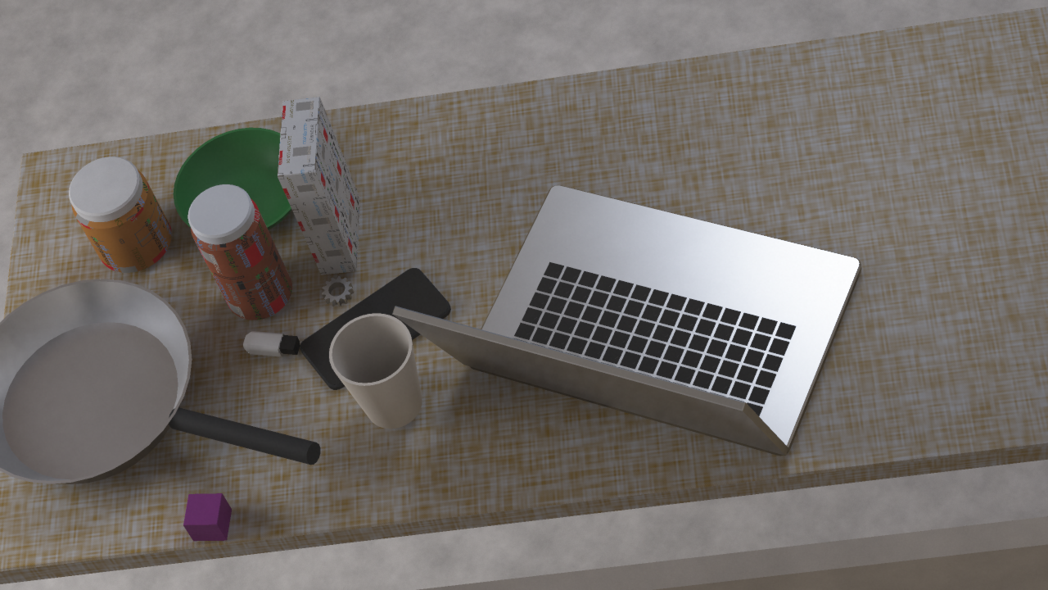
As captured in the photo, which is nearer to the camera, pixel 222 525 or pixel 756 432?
pixel 756 432

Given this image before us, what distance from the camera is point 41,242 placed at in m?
2.340

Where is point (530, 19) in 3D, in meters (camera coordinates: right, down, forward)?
(0.011, -0.425, 3.347)

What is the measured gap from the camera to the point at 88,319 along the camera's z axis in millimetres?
2261

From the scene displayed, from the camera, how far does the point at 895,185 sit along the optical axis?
7.187 ft

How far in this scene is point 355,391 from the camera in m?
2.063

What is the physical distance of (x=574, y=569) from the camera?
2.814 m

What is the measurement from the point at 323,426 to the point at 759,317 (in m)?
0.443

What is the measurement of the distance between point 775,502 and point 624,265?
0.740 meters

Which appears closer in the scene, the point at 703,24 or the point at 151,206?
the point at 151,206

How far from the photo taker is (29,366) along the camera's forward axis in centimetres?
224.6

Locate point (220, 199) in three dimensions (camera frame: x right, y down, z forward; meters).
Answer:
(-0.299, -0.094, 2.134)

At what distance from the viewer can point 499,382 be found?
2.142 meters

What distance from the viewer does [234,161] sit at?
234.0 cm

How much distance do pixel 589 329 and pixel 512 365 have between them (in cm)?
13.6

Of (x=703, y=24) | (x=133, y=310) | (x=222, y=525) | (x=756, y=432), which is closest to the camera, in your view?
(x=756, y=432)

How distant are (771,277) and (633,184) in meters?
0.195
